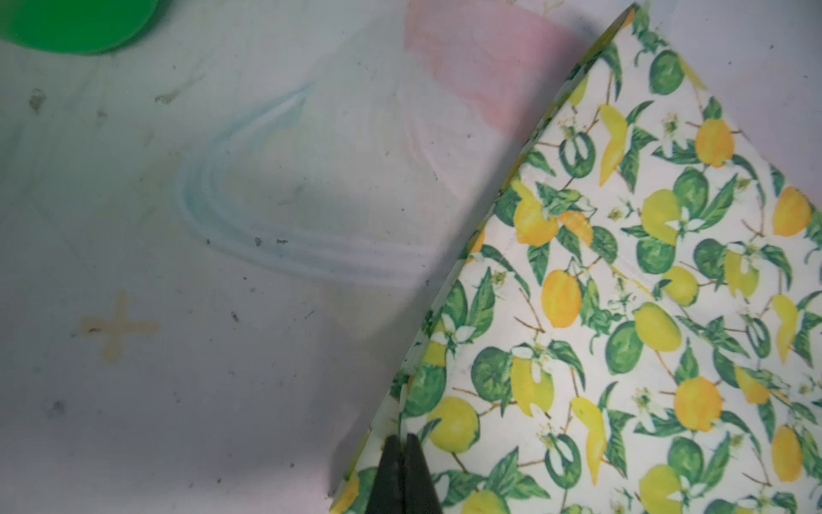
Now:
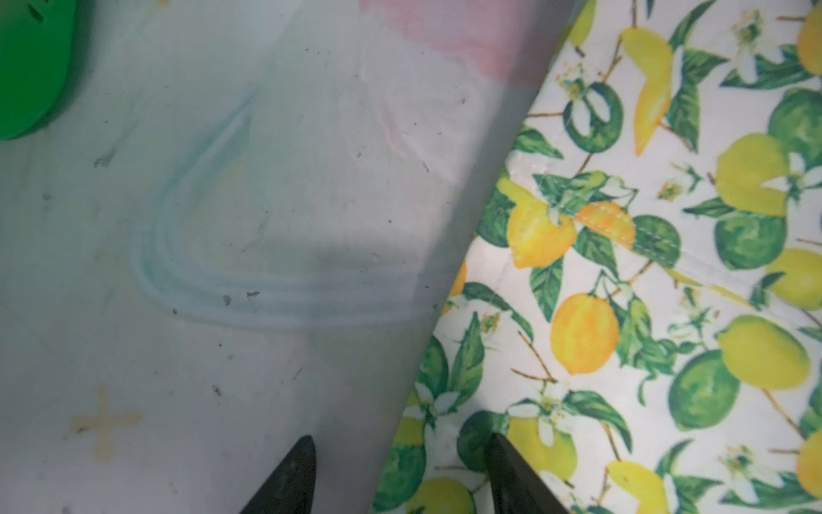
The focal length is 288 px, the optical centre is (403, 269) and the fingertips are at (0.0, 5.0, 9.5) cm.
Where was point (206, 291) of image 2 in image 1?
[240, 230]
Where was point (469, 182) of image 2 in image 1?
[465, 196]
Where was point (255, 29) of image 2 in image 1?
[320, 36]
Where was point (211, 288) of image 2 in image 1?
[246, 229]
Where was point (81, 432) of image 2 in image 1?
[92, 333]
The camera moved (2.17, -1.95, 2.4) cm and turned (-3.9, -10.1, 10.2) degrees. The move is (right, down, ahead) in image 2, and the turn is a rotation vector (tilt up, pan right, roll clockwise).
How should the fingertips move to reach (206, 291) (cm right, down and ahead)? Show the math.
Match in image 1: (240, 230)
Lens distortion: small
Corrected for the turn = (240, 230) rotated by (3.9, 10.1, -10.2) degrees = (295, 237)
Shift in x = 295 − 206 = 89 px
Pixels from centre = 295 − 403 = -108 px
Depth = (focal length × move right − pixels from centre × move ahead) / shift = (288 × 2.17 − (-108) × 2.4) / 89 = (624.96 − (-259.2)) / 89 = 884.16 / 89 = 9.9 cm
Right of the camera = (x − centre x) × depth / focal length = (206 − 403) × 9.9 / 288 = -6.8 cm
Down from the camera = (y − centre y) × depth / focal length = (291 − 269) × 9.9 / 288 = 0.8 cm
From the fingertips = (right, down, depth) − fingertips = (-6.8, 0.8, 9.9) − (0.0, 5.0, 9.5) = (-6.8, -4.2, 0.4) cm
Would closing now pinch that exact spot? no
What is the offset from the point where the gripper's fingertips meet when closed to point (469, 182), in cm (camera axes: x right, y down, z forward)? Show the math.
Match in image 1: (465, 196)
Lens distortion: small
Corrected for the turn = (465, 196) rotated by (3.9, 10.1, -10.2) degrees = (505, 155)
Shift in x = 505 − 469 = 36 px
Pixels from centre = 505 − 403 = 102 px
Depth = (focal length × move right − pixels from centre × move ahead) / shift = (288 × 2.17 − 102 × 2.4) / 36 = (624.96 − 244.8) / 36 = 380.16 / 36 = 10.6 cm
Right of the camera ≈ 2.4 cm
Down from the camera ≈ -3.0 cm
From the fingertips = (right, down, depth) − fingertips = (2.4, -3.0, 10.6) − (0.0, 5.0, 9.5) = (2.4, -8.0, 1.1) cm
Would closing now pinch that exact spot? no
